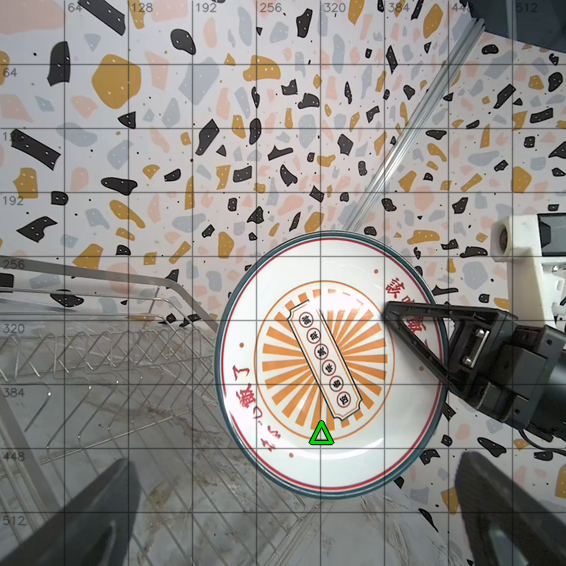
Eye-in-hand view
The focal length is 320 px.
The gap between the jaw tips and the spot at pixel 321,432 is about 6.0 in.
